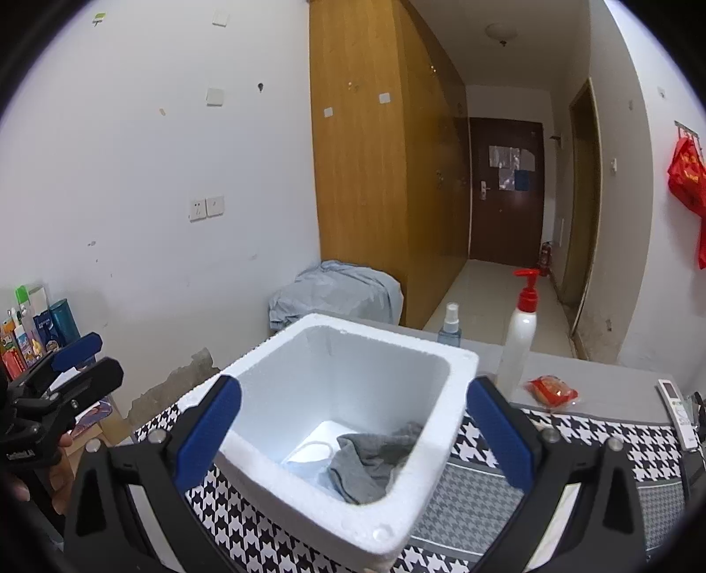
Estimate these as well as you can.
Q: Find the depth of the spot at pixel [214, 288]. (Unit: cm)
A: approximately 112.3 centimeters
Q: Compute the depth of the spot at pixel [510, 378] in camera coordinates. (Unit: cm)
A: approximately 31.5 centimeters
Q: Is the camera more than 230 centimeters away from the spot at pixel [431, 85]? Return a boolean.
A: false
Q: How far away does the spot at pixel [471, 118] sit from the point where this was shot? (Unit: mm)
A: approximately 2838 millimeters
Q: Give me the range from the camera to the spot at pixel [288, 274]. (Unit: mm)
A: approximately 1523 millimeters
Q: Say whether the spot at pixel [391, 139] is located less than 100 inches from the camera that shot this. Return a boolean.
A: true
